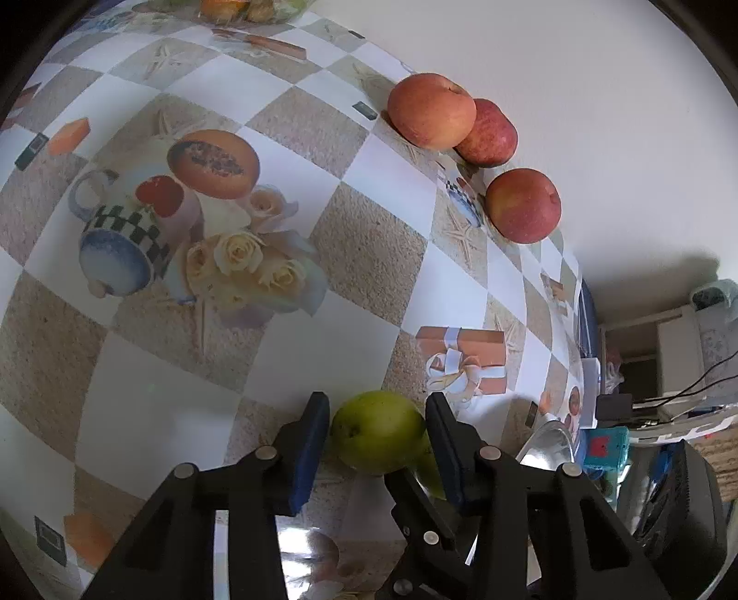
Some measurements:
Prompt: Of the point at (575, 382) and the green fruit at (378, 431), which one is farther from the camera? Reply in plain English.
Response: I'd go with the point at (575, 382).

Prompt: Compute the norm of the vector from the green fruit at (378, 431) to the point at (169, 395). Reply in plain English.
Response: Estimated: 3.4 in.

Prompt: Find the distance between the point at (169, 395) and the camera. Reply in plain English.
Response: It's roughly 3.6 in from the lens.

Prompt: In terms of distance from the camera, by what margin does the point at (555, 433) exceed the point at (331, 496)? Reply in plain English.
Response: 3.9 in more distance.

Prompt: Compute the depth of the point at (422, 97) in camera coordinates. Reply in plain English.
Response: Close to 6.2 in.

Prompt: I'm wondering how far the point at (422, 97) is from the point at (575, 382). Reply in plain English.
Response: About 14.9 in apart.

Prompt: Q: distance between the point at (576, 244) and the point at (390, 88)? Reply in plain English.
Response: Approximately 16.6 in.

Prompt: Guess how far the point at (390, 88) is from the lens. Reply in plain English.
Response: 8.3 in or so.

